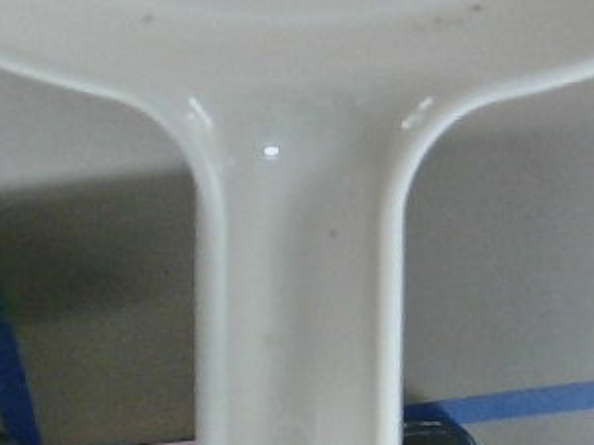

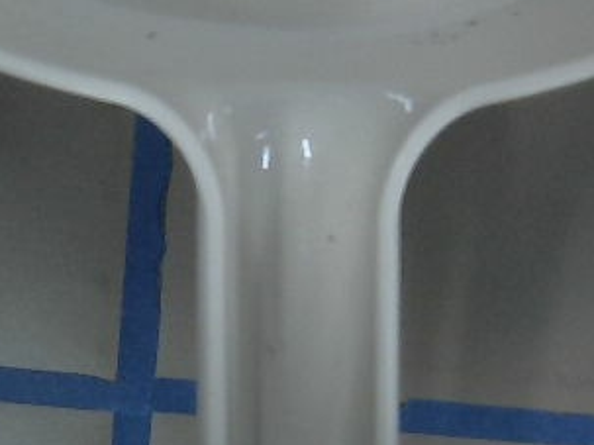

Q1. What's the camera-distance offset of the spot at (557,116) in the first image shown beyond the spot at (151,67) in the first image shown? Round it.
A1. 7 centimetres

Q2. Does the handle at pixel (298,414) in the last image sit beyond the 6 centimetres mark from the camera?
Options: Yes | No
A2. Yes

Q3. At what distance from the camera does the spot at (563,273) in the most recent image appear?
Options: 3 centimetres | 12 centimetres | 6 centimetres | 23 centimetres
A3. 23 centimetres

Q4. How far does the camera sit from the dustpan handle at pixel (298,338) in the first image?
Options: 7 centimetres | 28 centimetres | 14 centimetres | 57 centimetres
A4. 14 centimetres

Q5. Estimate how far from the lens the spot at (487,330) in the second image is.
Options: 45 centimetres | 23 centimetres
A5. 23 centimetres

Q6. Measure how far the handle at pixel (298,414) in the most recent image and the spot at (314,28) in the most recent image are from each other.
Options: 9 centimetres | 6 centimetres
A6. 9 centimetres

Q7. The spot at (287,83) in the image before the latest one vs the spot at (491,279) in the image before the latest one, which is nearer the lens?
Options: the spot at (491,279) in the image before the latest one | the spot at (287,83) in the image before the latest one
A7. the spot at (287,83) in the image before the latest one

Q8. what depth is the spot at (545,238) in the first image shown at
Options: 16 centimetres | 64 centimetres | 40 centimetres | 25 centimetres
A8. 25 centimetres

